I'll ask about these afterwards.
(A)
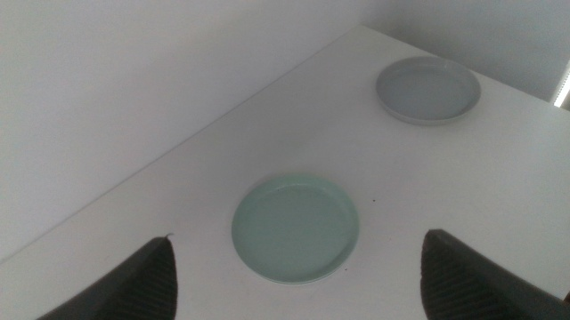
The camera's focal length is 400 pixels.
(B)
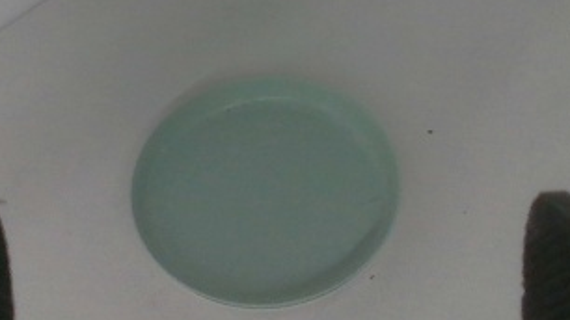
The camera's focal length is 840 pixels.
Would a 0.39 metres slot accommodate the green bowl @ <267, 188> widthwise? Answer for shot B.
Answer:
Yes
